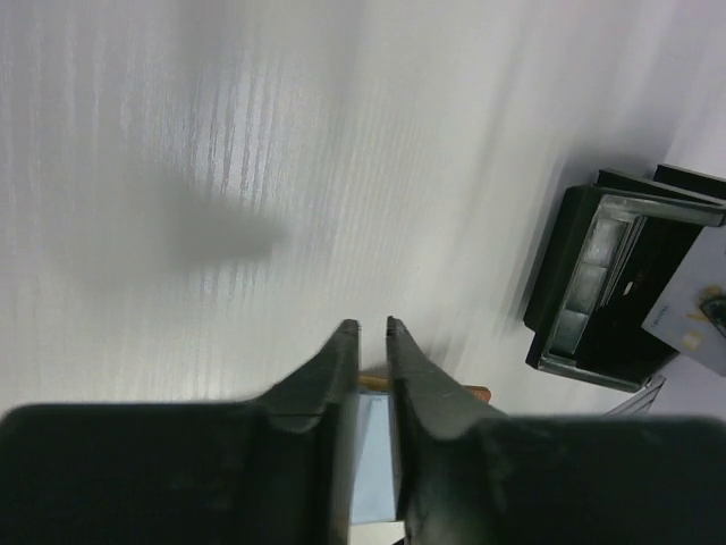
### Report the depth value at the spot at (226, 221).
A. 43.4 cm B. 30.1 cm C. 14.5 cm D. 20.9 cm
C.

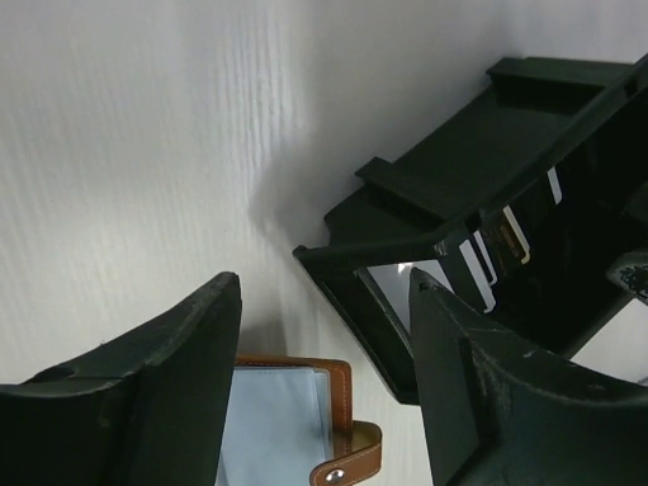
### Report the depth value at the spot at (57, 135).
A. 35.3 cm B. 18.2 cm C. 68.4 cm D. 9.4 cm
B.

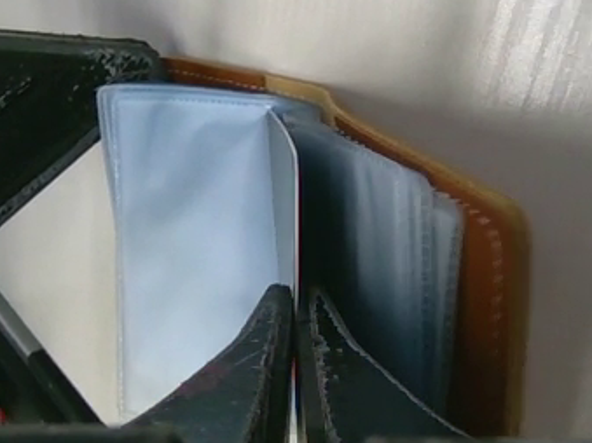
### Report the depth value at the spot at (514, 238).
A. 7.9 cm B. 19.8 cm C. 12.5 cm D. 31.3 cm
C.

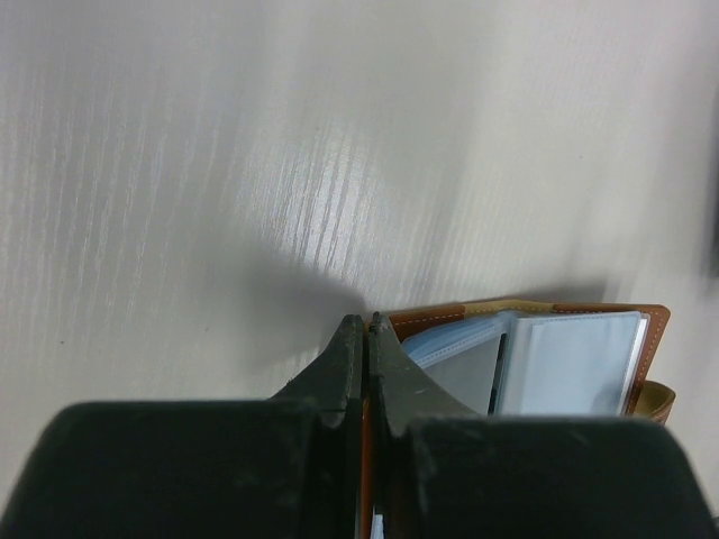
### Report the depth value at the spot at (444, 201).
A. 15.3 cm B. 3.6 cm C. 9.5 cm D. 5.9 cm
A.

